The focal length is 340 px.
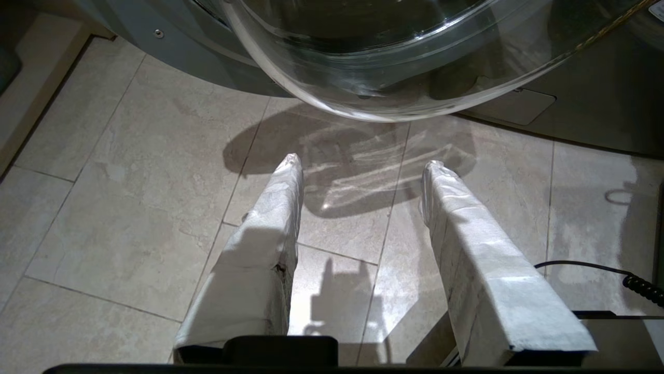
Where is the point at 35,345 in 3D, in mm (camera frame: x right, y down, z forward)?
(-558, 293, 632)

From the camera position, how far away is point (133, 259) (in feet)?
2.213

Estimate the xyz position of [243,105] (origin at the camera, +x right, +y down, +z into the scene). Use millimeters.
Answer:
(-206, -197, 783)

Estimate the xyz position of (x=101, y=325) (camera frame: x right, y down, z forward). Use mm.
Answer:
(-441, 259, 639)

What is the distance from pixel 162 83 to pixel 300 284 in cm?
56.6

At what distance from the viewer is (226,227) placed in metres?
0.696

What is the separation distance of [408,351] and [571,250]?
0.402m

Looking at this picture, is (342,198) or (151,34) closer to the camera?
(151,34)

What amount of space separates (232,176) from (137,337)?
0.357 metres

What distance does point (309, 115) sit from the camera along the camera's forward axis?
784 millimetres

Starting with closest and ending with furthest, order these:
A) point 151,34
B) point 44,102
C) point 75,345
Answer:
point 151,34, point 75,345, point 44,102

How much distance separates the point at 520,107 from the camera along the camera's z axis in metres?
0.691

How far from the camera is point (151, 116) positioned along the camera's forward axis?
767 millimetres

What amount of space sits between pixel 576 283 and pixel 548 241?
94 millimetres

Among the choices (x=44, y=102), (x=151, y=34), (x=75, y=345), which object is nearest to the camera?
(x=151, y=34)

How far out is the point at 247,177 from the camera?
0.729 metres

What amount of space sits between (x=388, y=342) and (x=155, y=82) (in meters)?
0.768

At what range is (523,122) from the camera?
734 mm

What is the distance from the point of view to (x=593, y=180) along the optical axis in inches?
29.19

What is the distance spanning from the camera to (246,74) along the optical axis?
1.122ft

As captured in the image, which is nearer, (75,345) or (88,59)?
(75,345)

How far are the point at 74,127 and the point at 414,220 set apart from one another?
0.785 m
